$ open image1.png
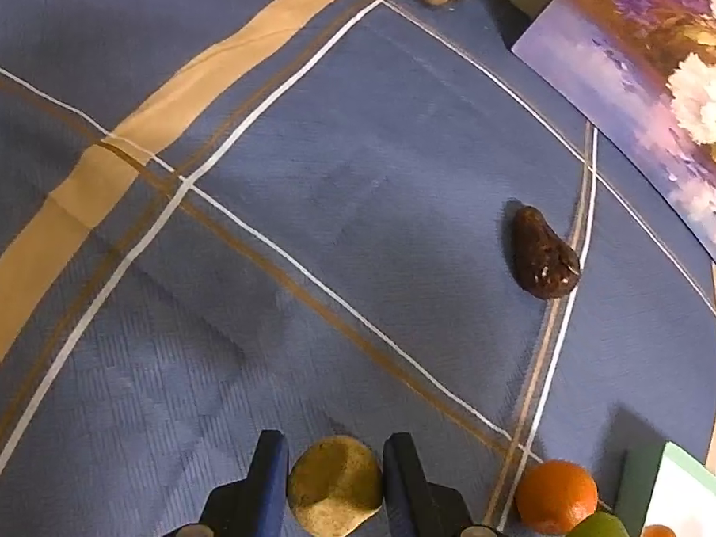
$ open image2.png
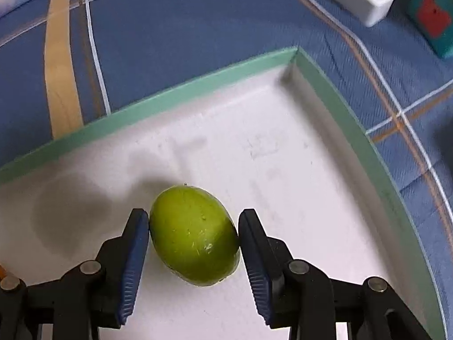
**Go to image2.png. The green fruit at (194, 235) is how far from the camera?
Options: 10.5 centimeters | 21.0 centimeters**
10.5 centimeters

